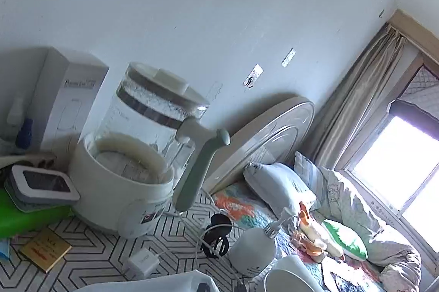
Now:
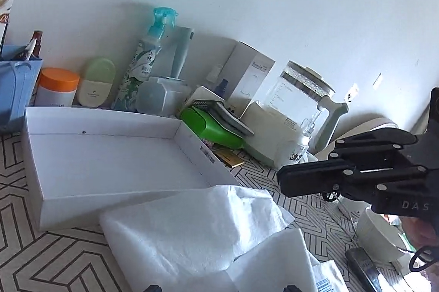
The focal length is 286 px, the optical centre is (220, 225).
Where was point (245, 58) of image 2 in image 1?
[55, 77]
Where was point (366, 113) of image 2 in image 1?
[275, 94]
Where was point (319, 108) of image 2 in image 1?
[180, 139]
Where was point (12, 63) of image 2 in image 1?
out of view
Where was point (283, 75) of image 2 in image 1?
[119, 92]
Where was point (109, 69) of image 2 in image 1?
out of view
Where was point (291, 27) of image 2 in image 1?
[147, 4]
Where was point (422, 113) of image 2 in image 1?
[340, 83]
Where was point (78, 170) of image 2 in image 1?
out of view
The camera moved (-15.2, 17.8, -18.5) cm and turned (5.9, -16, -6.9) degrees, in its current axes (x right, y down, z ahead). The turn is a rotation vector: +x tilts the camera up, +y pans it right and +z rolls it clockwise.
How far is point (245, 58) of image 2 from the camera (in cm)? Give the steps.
In image 1: (55, 77)
Lens distortion: too large to triangulate
Depth ≈ 53.0 cm
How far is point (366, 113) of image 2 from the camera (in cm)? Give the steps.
In image 1: (275, 94)
Lens distortion: too large to triangulate
Depth ≈ 125.5 cm
